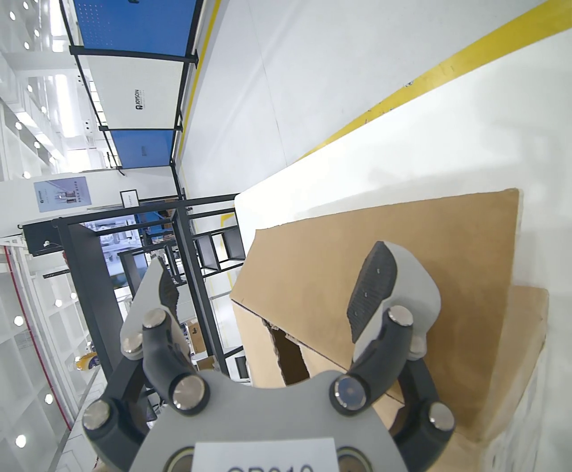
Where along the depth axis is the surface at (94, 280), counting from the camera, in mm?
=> Roughly 659 millimetres.
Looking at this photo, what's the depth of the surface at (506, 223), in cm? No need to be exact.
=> Roughly 11 centimetres.
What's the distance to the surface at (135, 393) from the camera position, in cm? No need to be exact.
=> Roughly 7 centimetres.
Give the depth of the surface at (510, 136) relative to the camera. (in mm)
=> Roughly 149 millimetres.
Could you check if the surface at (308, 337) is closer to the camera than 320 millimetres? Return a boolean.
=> True
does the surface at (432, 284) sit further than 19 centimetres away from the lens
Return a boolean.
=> False
